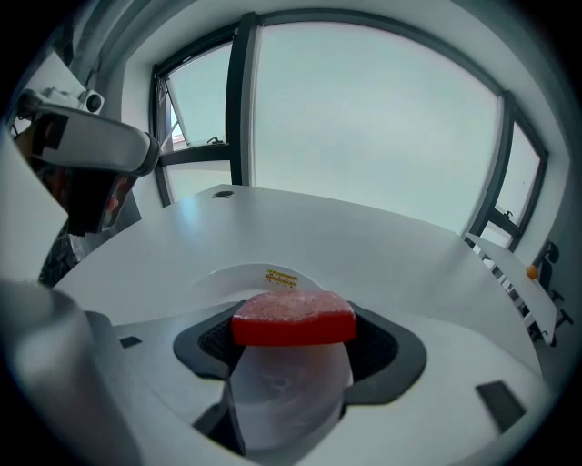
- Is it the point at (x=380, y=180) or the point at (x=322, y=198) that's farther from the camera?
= point at (x=380, y=180)
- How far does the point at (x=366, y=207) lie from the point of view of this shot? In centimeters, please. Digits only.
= 40.4
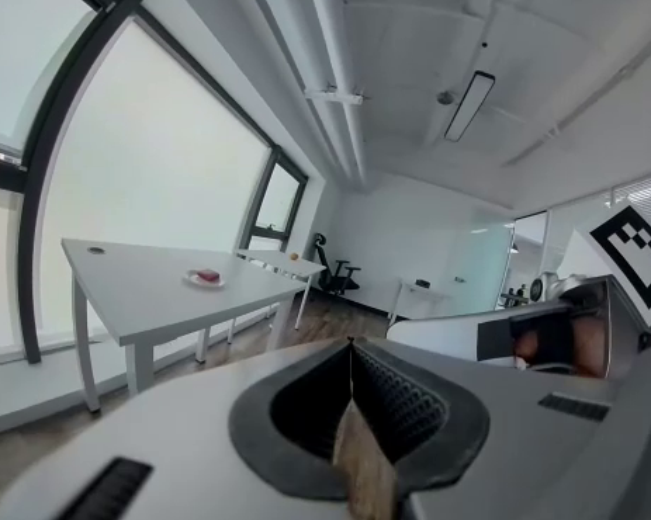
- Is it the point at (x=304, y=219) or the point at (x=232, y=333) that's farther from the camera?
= point at (x=304, y=219)
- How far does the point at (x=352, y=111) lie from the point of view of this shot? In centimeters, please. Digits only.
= 135.5
